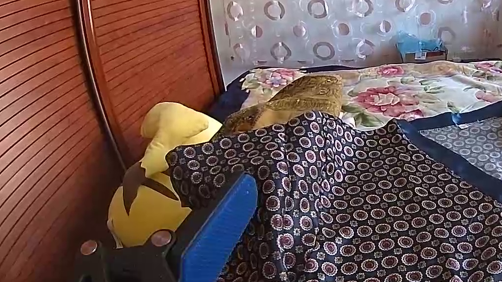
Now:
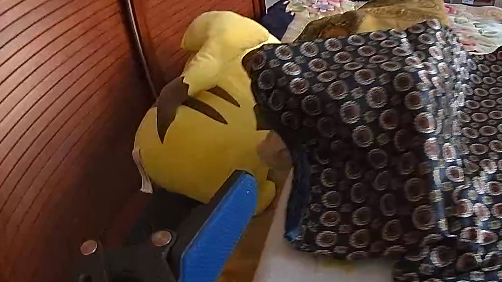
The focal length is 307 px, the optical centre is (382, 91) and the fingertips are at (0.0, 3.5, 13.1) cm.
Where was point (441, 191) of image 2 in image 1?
[289, 252]
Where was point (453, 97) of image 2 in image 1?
[324, 176]
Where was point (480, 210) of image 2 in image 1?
[327, 267]
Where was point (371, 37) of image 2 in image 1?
[255, 134]
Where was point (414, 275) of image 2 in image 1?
out of view
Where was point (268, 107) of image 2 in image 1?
[180, 192]
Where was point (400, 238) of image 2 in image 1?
out of view
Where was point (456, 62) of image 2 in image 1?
[336, 144]
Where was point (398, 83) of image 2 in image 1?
[260, 173]
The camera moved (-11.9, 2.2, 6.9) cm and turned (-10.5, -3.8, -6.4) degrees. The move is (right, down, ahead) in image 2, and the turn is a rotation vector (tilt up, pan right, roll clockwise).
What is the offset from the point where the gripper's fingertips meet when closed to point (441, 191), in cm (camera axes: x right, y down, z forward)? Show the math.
In image 1: (289, 252)
Lens distortion: too large to triangulate
Depth ≈ 18.9 cm
Right of the camera ≈ 3.8 cm
Down from the camera ≈ 6.5 cm
From the fingertips = (right, down, depth) - fingertips = (3.8, 6.5, 18.9) - (0.0, 3.5, 13.1) = (3.8, 3.0, 5.8) cm
Would closing now pinch that exact spot? no
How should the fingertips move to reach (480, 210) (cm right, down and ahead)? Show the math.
In image 1: (327, 267)
Lens distortion: too large to triangulate
Depth ≈ 20.0 cm
Right of the camera ≈ 6.9 cm
Down from the camera ≈ 8.5 cm
From the fingertips = (right, down, depth) - fingertips = (6.9, 8.5, 20.0) - (0.0, 3.5, 13.1) = (6.9, 5.0, 6.9) cm
Would closing now pinch that exact spot? no
